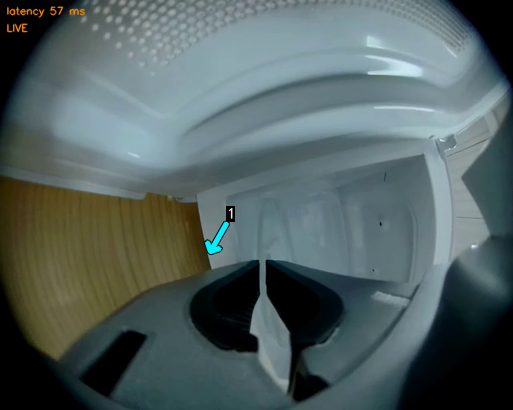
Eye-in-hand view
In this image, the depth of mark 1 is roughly 95 mm.
